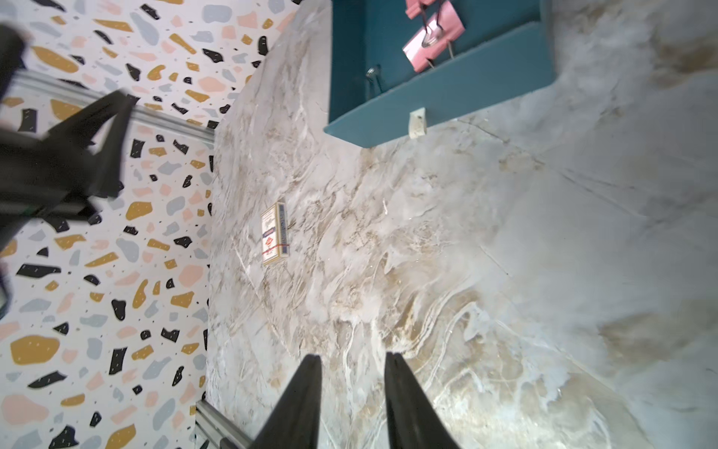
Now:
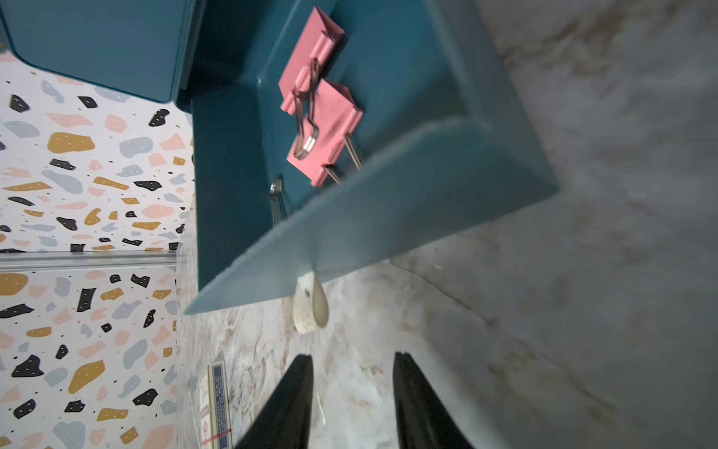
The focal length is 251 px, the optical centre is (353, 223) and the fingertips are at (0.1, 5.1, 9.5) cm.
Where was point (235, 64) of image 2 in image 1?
out of view
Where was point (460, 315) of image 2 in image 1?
[491, 141]
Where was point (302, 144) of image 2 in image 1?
[427, 39]
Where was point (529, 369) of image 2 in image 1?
[517, 157]
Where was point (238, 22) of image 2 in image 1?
out of view
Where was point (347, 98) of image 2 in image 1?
[458, 17]
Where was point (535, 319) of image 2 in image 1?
[526, 137]
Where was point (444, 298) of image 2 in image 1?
[485, 134]
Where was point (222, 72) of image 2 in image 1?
out of view
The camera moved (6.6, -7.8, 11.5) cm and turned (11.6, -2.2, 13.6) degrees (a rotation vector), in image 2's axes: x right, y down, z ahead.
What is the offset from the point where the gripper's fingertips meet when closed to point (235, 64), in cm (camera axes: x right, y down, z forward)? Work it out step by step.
Same point in image 1: out of view, so can't triangulate
Depth ≈ 21.5 cm
Right of the camera ≈ -10.1 cm
Down from the camera ≈ -12.7 cm
Offset = (right, down, depth) - fingertips = (-10.1, -12.7, 21.5) - (0.1, 5.1, 9.5) = (-10.2, -17.8, 12.0) cm
Would the fingertips close on that exact spot? no
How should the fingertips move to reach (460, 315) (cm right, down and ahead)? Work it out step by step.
Same point in image 1: (491, 141)
Lens distortion: small, but non-square pixels can throw off triangulation
Depth ≈ 9.3 cm
Right of the camera ≈ 4.0 cm
Down from the camera ≈ 3.2 cm
Offset = (right, down, depth) - fingertips = (4.0, 3.2, 9.3) - (0.1, 5.1, 9.5) = (3.9, -1.9, -0.2) cm
Would the fingertips close on that exact spot? maybe
